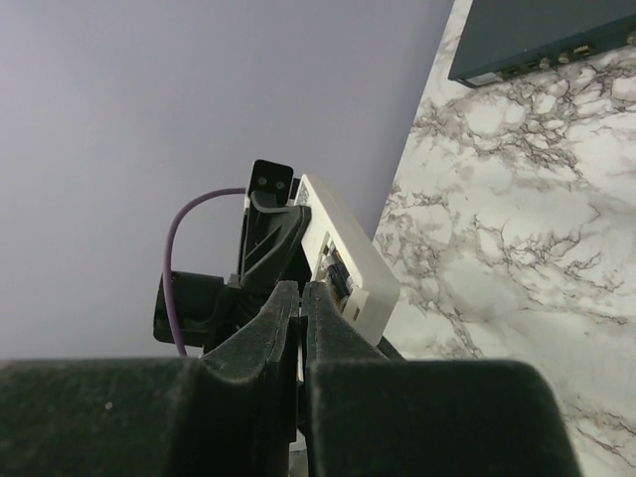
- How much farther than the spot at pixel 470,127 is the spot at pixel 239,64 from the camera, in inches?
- My estimate is 4.0 inches.
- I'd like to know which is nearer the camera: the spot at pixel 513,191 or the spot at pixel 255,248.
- The nearer one is the spot at pixel 255,248.
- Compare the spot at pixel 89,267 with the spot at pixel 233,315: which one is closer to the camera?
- The spot at pixel 233,315.
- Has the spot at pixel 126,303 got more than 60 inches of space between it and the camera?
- no
